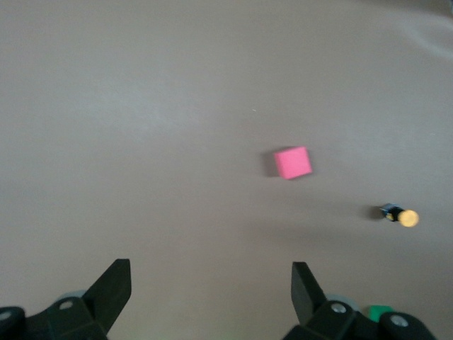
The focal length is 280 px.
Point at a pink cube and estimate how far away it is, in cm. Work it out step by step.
Pixel: (293, 161)
Opposite edges: (277, 167), (309, 158)
Apparent size = √((309 - 277)² + (167 - 158)²) = 33 px
Actual size ≈ 7.0 cm
Depth = focal length · actual size / apparent size = 280 · 7.0 / 33 = 59.4 cm
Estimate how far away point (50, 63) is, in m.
0.63
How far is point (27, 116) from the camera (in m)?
0.64
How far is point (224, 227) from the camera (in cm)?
67.4
